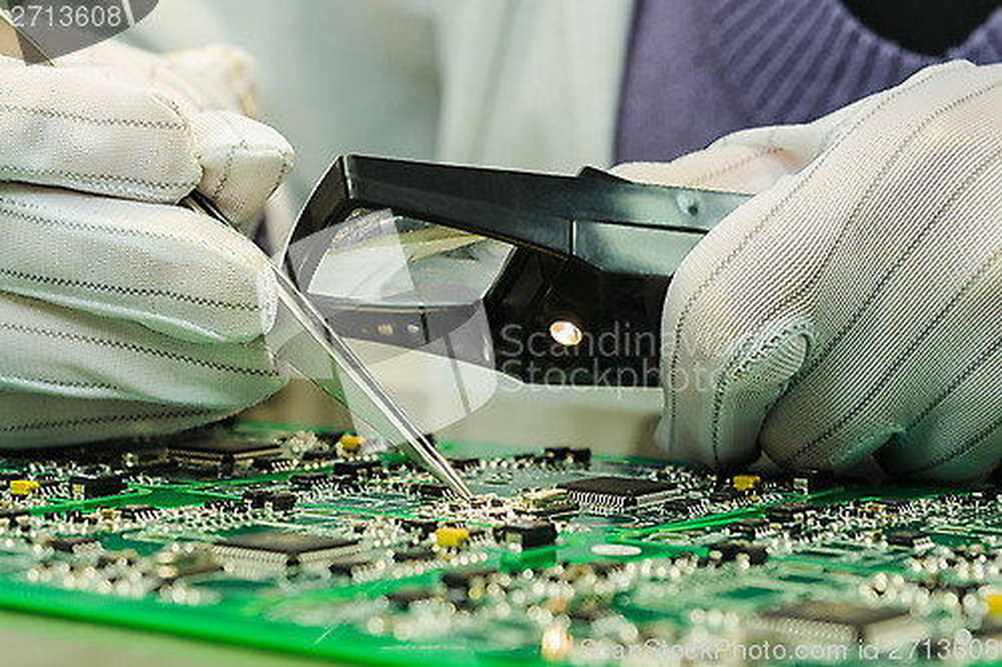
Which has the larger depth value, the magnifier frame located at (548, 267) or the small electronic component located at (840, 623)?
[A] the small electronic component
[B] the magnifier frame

[B] the magnifier frame

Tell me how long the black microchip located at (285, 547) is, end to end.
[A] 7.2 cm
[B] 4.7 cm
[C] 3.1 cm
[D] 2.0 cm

[D] 2.0 cm

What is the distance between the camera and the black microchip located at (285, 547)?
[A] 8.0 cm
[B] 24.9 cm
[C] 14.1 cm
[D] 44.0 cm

[B] 24.9 cm

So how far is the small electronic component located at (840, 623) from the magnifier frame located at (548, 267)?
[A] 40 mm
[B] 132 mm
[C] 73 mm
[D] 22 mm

[B] 132 mm

